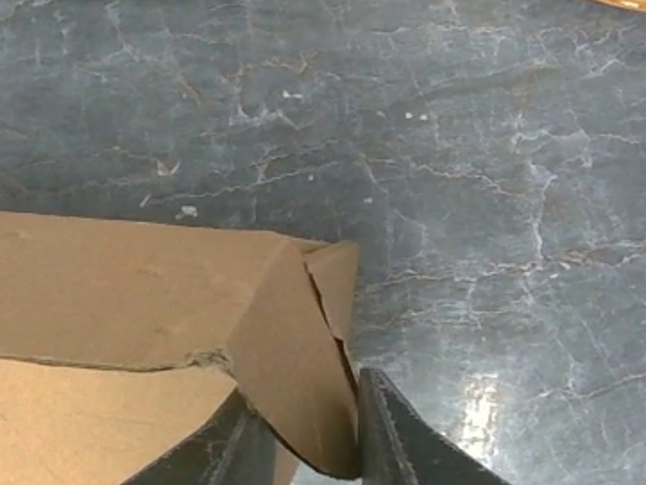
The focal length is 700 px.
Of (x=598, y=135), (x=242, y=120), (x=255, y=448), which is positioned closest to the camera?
(x=255, y=448)

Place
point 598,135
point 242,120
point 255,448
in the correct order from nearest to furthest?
1. point 255,448
2. point 598,135
3. point 242,120

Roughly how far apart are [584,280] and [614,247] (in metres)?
0.020

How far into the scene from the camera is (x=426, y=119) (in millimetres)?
340

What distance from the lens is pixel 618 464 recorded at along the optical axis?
12.50 inches

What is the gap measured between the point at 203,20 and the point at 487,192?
0.165 m

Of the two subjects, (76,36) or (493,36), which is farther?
(76,36)

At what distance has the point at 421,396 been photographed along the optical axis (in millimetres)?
331

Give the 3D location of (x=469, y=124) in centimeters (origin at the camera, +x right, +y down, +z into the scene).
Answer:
(7.0, -5.6, 33.7)

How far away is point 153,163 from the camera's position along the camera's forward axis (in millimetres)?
355

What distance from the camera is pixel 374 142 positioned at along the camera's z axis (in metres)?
0.342

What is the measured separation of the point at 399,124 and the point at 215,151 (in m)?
0.092

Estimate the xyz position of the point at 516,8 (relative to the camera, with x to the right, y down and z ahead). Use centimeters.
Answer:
(9.2, -11.1, 33.8)

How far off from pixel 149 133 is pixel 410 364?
17.3cm

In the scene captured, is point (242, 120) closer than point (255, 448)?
No

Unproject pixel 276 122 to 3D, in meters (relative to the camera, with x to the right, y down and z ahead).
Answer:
(-0.023, -0.058, 0.349)

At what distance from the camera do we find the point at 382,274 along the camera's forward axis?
33.7 centimetres

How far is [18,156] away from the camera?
365mm

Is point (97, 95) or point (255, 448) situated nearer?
point (255, 448)

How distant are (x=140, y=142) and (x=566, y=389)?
0.240m

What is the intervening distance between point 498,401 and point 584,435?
4.2 centimetres

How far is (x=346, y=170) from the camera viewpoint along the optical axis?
34.3 cm

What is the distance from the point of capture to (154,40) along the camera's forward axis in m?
0.360
